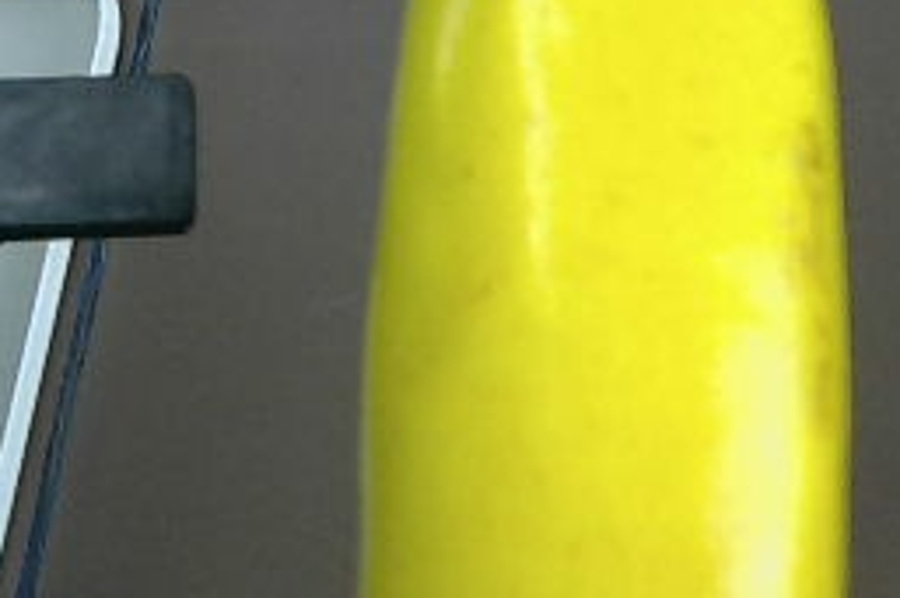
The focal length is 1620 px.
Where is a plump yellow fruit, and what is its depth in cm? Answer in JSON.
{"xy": [604, 582], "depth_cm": 11.1}
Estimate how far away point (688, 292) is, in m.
0.116
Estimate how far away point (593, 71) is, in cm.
12.1
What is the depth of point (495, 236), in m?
0.119
